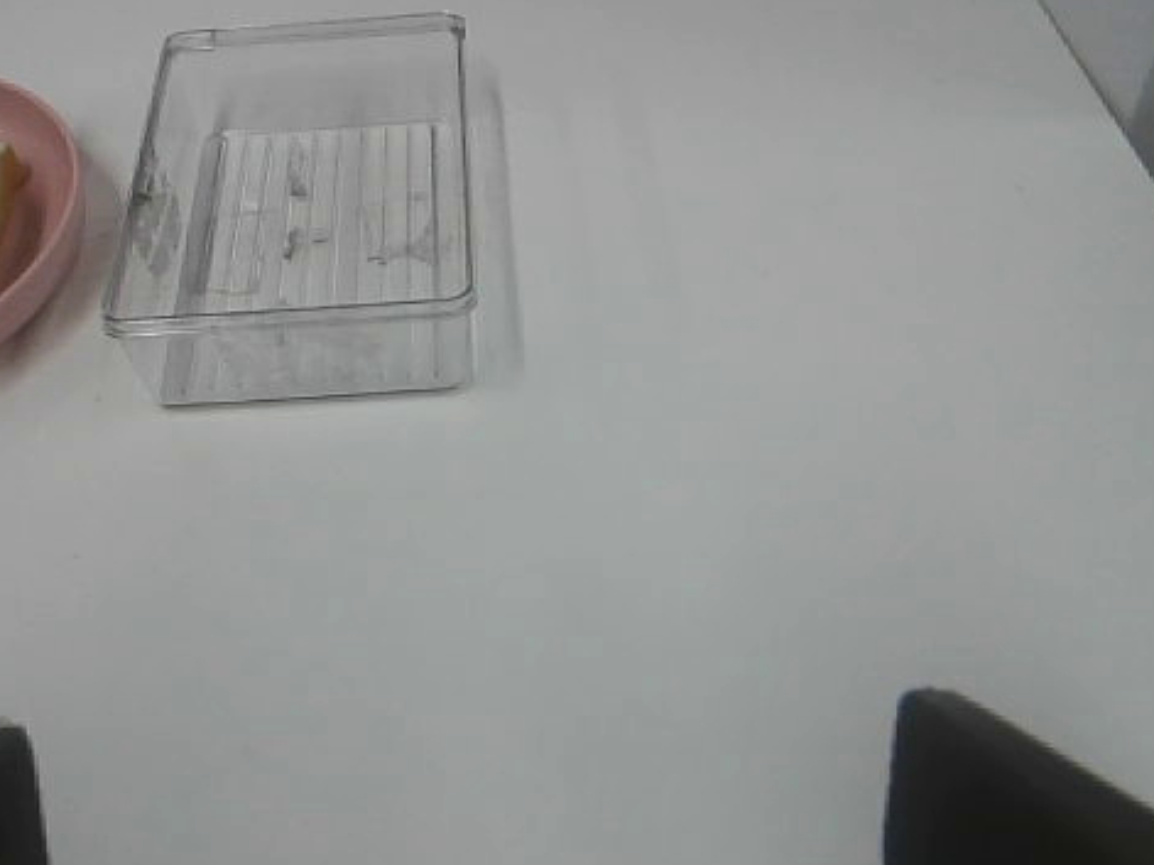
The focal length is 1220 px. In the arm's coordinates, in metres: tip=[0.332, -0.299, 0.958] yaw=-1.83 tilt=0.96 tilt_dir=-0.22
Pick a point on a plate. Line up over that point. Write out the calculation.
Plate: at (28, 275)
Spot straight below the gripper: below the image
Error right in the image ≈ -0.168 m
Error up in the image ≈ 0.294 m
Image right, in the arm's axes = (cos(yaw), sin(yaw)) = (cos(-1.83), sin(-1.83)) = (-0.256, -0.967)
Image up, in the arm's axes = (-sin(yaw), cos(yaw)) = (0.967, -0.256)
Move = error right · image right + error up · image up = -0.168 · (-0.256, -0.967) + 0.294 · (0.967, -0.256) = (0.327, 0.087) m
Goal = tip + move = (0.332, -0.299) + (0.327, 0.087) = (0.659, -0.212) m
Distance to move = √(0.327² + 0.087²) = 0.338 m
Lined up before moving (within 0.02 m)? 0.338 ≥ 0.02, so no
